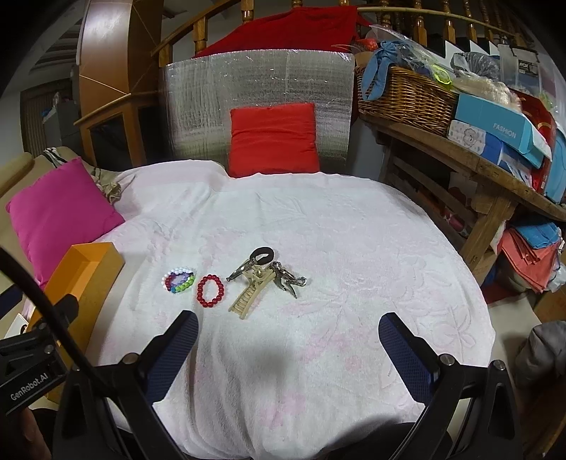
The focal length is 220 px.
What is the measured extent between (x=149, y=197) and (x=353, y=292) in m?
0.72

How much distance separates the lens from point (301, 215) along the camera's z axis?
1.786ft

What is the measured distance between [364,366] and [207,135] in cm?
120.5

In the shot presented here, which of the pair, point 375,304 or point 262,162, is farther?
point 262,162

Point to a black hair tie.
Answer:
(263, 255)

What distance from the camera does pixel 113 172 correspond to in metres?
0.76

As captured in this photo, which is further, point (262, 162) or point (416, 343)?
point (262, 162)

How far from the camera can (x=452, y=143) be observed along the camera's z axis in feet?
1.25

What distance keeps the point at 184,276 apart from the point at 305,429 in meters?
0.33

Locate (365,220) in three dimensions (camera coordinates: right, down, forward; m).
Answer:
(0.204, -0.074, 0.535)

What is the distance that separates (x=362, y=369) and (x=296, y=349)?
0.10 metres

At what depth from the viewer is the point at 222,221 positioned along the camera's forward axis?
1.731 feet

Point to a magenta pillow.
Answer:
[60,209]

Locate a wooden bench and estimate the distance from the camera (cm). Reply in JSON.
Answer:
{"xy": [460, 156], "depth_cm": 36.6}

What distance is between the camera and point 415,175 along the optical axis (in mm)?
862

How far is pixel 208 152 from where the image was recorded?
106.8 cm

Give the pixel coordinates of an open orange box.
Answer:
(85, 272)

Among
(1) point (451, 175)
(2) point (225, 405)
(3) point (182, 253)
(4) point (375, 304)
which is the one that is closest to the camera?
(2) point (225, 405)

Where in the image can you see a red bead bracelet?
(211, 291)

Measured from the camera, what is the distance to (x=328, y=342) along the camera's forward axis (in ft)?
0.94

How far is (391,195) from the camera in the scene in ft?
2.20

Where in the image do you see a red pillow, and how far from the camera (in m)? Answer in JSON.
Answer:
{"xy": [274, 138], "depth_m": 0.879}

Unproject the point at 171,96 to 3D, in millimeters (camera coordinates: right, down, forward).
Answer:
(-605, -804, 813)
